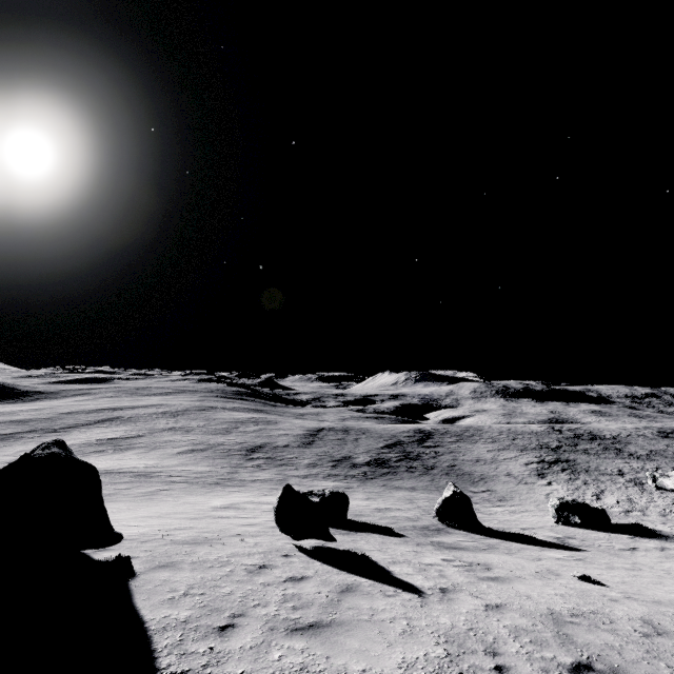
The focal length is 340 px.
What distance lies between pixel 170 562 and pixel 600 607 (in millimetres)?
9894

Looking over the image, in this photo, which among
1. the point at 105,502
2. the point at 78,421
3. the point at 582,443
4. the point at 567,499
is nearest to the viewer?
the point at 105,502

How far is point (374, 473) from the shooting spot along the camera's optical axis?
36781mm

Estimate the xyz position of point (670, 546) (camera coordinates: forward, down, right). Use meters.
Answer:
(16.67, 10.34, 16.49)

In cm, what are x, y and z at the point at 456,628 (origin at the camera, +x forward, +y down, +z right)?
(590, 510, 209)

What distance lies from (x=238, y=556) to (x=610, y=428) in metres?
90.8

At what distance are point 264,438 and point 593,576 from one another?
147 ft

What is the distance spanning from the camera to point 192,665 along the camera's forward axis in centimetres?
439

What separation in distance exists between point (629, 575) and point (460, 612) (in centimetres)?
938

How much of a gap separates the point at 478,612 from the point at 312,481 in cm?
2658

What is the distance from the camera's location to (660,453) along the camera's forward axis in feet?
166

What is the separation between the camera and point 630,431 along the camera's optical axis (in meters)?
69.0

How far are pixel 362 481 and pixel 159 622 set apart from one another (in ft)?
99.7

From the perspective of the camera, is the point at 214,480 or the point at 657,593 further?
the point at 214,480

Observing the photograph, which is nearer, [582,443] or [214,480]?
[214,480]

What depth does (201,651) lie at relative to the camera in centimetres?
468

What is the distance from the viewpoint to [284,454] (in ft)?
138

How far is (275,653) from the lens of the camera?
4.77 meters

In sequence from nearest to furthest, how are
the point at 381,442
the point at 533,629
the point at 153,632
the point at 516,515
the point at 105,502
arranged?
the point at 153,632, the point at 533,629, the point at 105,502, the point at 516,515, the point at 381,442

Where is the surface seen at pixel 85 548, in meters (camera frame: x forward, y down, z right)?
(7.10, 4.45, -5.29)

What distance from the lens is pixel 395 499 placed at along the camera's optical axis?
27781 mm

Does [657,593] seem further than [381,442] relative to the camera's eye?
No

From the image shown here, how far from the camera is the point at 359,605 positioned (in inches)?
253
